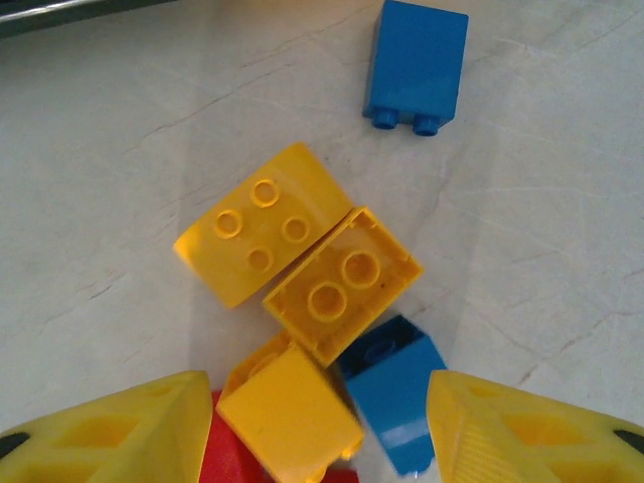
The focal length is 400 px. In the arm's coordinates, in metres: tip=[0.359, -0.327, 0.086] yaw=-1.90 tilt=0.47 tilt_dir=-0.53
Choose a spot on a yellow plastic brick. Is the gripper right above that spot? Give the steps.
Yellow plastic brick: at (280, 210)
Spot straight below the gripper: (307, 353)
Offset right in the image ~ -0.009 m
Offset up in the image ~ 0.047 m
Image right, in the arm's axes = (cos(yaw), sin(yaw)) = (cos(-1.90), sin(-1.90)) = (-0.323, -0.946)
Image up, in the arm's axes = (-sin(yaw), cos(yaw)) = (0.946, -0.323)
Move = offset right * image right + offset up * image up = -0.009 * (-0.323, -0.946) + 0.047 * (0.946, -0.323) = (0.047, -0.007) m
Goal = tip + move = (0.359, -0.327) + (0.047, -0.007) = (0.406, -0.334) m
Distance to move = sqrt(0.047**2 + (-0.007)**2) = 0.048 m
Lined up (within 0.02 m)? 0.048 >= 0.02, so no
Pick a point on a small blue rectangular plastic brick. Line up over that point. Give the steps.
Small blue rectangular plastic brick: at (419, 40)
Spot straight below the gripper: (307, 353)
Offset right in the image ~ 0.041 m
Offset up in the image ~ 0.108 m
Image right, in the arm's axes = (cos(yaw), sin(yaw)) = (cos(-1.90), sin(-1.90)) = (-0.323, -0.946)
Image up, in the arm's axes = (-sin(yaw), cos(yaw)) = (0.946, -0.323)
Move = offset right * image right + offset up * image up = 0.041 * (-0.323, -0.946) + 0.108 * (0.946, -0.323) = (0.089, -0.074) m
Goal = tip + move = (0.359, -0.327) + (0.089, -0.074) = (0.448, -0.401) m
Distance to move = sqrt(0.089**2 + (-0.074)**2) = 0.116 m
Lined up before the move (within 0.02 m)? 0.116 >= 0.02, so no
